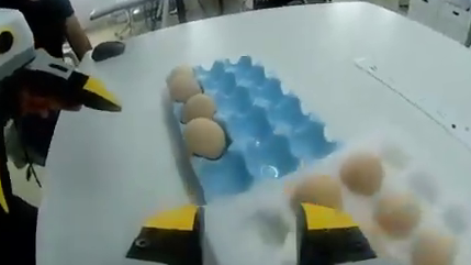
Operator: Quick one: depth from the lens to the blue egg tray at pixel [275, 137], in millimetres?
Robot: 236 mm
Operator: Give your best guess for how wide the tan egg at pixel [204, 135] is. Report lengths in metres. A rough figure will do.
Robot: 0.04 m
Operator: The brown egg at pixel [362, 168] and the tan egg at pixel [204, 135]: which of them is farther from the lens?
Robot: the tan egg
